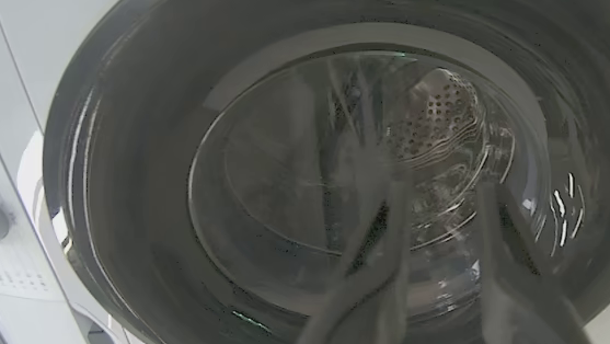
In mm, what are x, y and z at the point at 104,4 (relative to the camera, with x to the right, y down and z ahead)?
(-129, -111, 388)

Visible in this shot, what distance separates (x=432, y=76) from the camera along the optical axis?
0.44 meters

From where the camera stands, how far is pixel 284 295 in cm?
54.7

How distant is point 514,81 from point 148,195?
0.29 m

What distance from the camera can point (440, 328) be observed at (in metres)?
0.53

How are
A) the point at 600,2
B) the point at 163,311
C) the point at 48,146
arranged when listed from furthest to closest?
the point at 163,311
the point at 48,146
the point at 600,2

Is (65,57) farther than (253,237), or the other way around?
(253,237)

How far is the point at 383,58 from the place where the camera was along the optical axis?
42.2 cm

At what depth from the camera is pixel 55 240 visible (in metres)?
0.52

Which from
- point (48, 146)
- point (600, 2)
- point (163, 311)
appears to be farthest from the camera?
point (163, 311)

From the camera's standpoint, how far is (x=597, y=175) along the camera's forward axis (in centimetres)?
39.2

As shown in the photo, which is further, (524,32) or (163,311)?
(163,311)

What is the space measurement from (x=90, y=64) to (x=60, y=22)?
57mm

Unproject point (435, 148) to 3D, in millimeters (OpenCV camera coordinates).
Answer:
(118, -22, 484)

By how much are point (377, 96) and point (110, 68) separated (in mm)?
197

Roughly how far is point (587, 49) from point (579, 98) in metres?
0.04

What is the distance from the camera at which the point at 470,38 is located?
348 mm

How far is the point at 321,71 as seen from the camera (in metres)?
0.43

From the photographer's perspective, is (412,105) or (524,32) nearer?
(524,32)

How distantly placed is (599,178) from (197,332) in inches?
14.67

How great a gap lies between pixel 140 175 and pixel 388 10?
0.22m

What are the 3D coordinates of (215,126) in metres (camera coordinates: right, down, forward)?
(-0.065, -0.034, 0.426)

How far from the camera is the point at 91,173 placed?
413 millimetres
